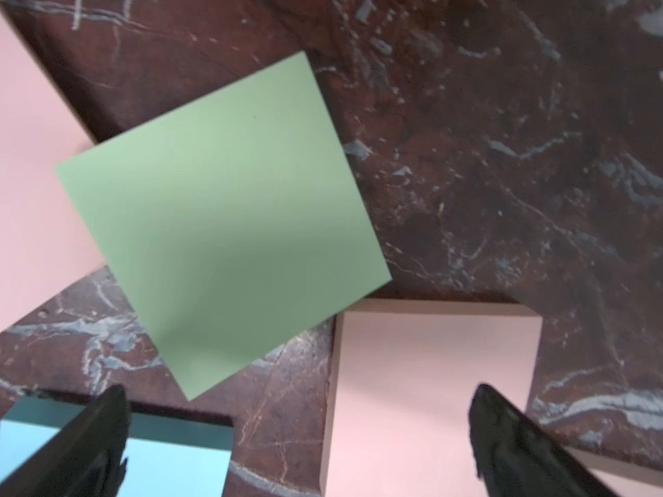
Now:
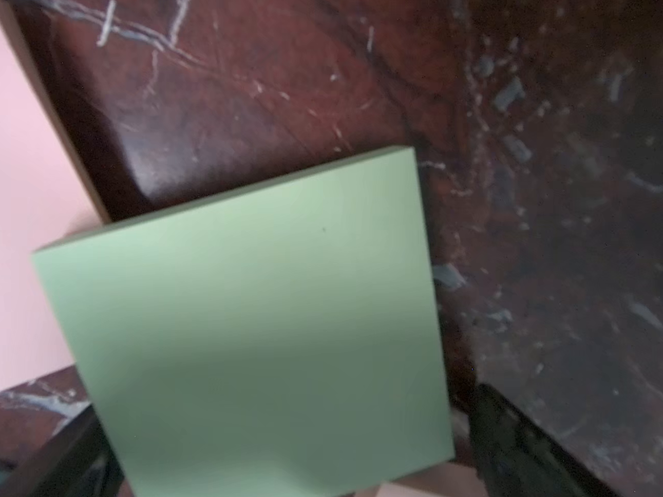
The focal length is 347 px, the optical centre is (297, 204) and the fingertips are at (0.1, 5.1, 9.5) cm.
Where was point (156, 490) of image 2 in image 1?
[183, 356]
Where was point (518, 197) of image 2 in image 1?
[391, 81]
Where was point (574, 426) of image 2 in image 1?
[479, 247]
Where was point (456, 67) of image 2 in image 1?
out of view
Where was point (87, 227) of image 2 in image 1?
[90, 147]
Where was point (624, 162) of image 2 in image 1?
[454, 41]
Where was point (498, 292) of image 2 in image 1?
[396, 154]
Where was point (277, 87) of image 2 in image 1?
[206, 35]
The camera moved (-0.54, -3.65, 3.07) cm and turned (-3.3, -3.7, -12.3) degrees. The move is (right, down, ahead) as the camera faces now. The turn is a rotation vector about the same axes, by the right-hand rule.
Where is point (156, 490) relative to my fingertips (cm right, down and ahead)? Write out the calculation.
Same point in image 1: (183, 356)
Lens distortion: small
Without the rotation = (183, 356) rotated by (3.3, 3.7, 12.3) degrees = (183, 306)
Shift in y = 306 - 490 = -184 px
Pixels from centre = 306 - 204 = 102 px
Depth = (focal length · move down - pixels from centre · move ahead) / shift = (347 · (-3.65) - 102 · 3.07) / (-184) = (-1266.55 - 313.14) / (-184) = -1579.69 / (-184) = 8.6 cm
Right of the camera ≈ -3.5 cm
Down from the camera ≈ 6.6 cm
Offset = (right, down, depth) - fingertips = (-3.5, 6.6, 8.6) - (0.1, 5.1, 9.5) = (-3.6, 1.5, -0.9) cm
Between the fingers? maybe
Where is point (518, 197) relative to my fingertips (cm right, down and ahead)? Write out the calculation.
Same point in image 1: (391, 81)
Lens distortion: small, but non-square pixels can throw off triangulation
Depth ≈ 8.4 cm
Right of the camera = (x - centre x) · depth / focal length = (518 - 297) · 8.4 / 347 = 5.3 cm
Down from the camera = (y - centre y) · depth / focal length = (197 - 204) · 8.4 / 347 = -0.2 cm
Offset = (right, down, depth) - fingertips = (5.3, -0.2, 8.4) - (0.1, 5.1, 9.5) = (5.2, -5.3, -1.1) cm
Between the fingers? no
